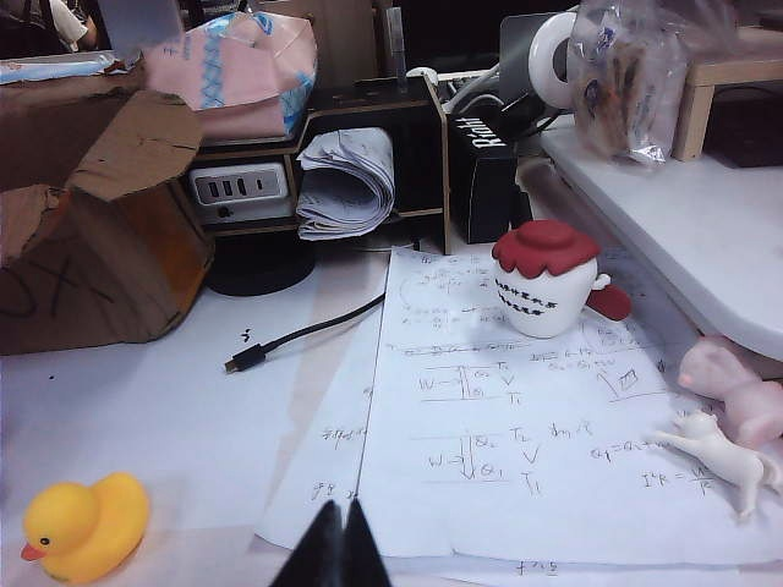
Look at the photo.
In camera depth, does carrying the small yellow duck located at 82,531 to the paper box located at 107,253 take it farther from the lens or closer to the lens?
farther
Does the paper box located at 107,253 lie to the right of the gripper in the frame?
no
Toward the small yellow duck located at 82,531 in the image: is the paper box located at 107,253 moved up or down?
down
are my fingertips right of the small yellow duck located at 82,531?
yes
